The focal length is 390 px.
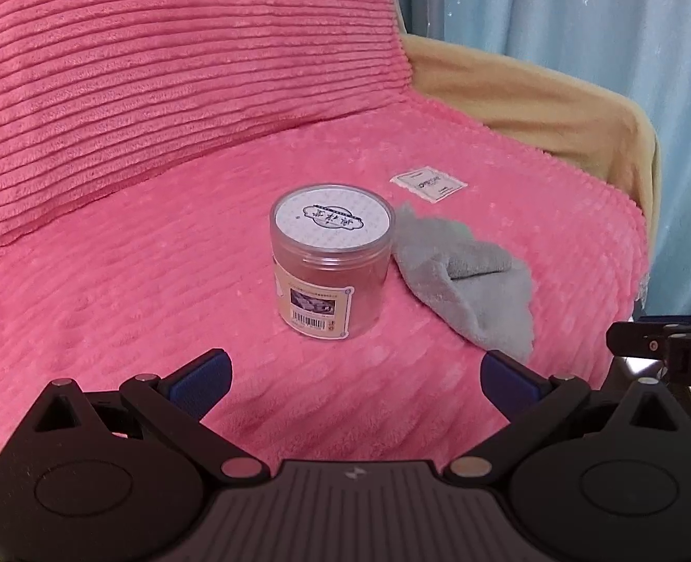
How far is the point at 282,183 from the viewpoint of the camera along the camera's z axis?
0.459 m

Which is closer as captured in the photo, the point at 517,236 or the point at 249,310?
the point at 249,310

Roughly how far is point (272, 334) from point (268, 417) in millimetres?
70

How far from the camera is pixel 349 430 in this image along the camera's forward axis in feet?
0.766

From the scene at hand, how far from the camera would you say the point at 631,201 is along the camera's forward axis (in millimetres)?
542

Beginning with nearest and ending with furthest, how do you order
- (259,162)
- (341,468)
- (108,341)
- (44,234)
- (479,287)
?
(341,468), (108,341), (479,287), (44,234), (259,162)

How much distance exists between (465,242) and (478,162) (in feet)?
0.880

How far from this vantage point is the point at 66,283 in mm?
311

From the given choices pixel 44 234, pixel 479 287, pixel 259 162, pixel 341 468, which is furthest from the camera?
pixel 259 162

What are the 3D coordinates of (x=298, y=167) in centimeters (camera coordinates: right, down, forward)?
(-6.3, -14.9, 49.5)

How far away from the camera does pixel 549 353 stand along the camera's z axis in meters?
0.288

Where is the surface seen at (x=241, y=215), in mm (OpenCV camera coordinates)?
(-113, -69, 405)

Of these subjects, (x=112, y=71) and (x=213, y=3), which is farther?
(x=213, y=3)

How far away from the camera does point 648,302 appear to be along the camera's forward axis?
785mm

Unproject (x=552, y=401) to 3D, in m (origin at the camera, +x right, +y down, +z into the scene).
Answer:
(0.049, 0.029, 0.080)

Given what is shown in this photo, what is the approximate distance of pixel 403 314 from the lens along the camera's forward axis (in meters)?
0.312

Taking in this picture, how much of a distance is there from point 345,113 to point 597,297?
526mm

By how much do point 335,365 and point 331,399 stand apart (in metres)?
0.028

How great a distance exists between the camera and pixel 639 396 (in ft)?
0.232

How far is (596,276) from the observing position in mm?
374

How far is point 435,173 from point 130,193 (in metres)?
0.409

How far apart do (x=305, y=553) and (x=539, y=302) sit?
0.342 meters
